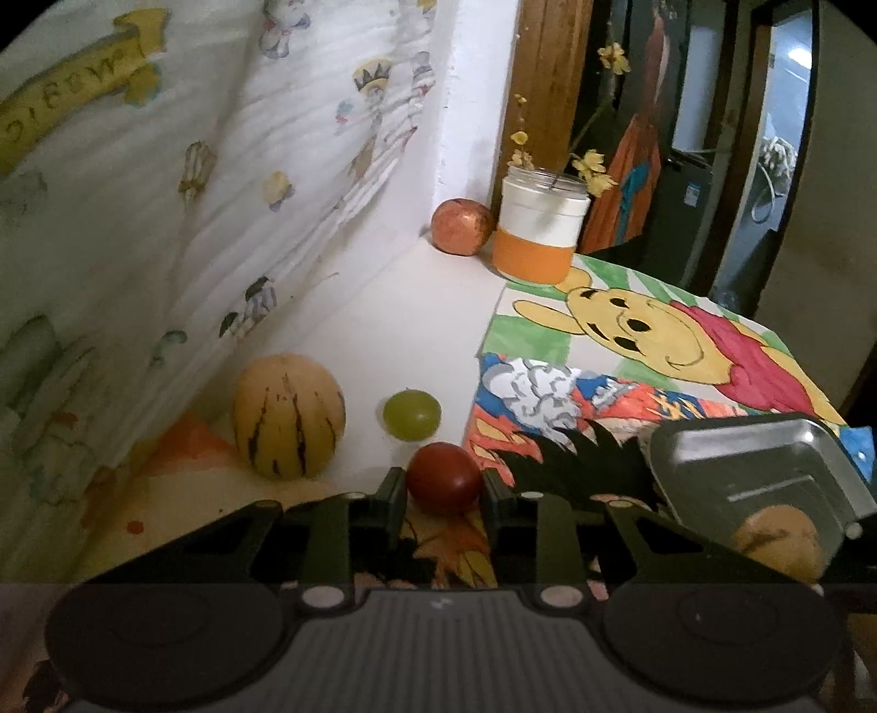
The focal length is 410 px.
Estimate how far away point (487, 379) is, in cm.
24.7
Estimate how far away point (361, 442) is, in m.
0.19
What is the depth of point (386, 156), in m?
0.24
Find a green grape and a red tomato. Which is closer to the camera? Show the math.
Green grape: pixel (411, 414), depth ≈ 19.0 cm
Red tomato: pixel (443, 479), depth ≈ 14.4 cm
Depths: 14.4 < 19.0
Closer: red tomato
